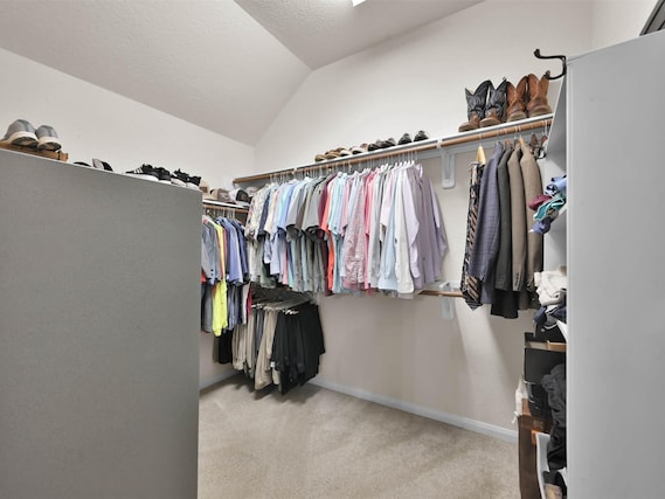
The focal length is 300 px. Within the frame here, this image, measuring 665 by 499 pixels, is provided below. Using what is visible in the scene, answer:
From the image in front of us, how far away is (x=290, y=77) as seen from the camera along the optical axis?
2687 millimetres

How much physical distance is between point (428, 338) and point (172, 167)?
2446mm

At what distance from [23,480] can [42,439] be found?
3.2 inches

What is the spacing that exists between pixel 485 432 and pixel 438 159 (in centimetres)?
184

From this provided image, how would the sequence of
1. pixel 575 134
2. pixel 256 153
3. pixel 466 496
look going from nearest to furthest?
1. pixel 575 134
2. pixel 466 496
3. pixel 256 153

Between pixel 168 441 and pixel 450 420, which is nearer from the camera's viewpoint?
pixel 168 441

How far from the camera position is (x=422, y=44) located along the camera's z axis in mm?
2205

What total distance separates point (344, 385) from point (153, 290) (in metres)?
2.05

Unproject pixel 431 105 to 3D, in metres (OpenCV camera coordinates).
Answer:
(0.70, -1.03, 2.17)

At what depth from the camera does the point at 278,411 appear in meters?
2.21

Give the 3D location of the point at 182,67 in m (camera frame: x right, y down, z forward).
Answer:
(-1.11, -1.35, 2.15)

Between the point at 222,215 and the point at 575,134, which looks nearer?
the point at 575,134

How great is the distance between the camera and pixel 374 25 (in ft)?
7.23

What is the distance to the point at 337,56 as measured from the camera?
8.35 feet

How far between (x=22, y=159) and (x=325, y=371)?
97.4 inches

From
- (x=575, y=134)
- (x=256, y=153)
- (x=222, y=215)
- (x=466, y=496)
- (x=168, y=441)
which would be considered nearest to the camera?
(x=575, y=134)

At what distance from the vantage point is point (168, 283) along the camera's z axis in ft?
3.13

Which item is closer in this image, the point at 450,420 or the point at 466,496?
the point at 466,496

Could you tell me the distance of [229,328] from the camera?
238 cm

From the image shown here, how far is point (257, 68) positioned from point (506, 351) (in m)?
2.79

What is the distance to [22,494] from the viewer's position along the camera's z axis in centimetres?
63

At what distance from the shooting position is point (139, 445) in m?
0.86

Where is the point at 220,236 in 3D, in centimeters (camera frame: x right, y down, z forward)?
(-87, -10, 225)
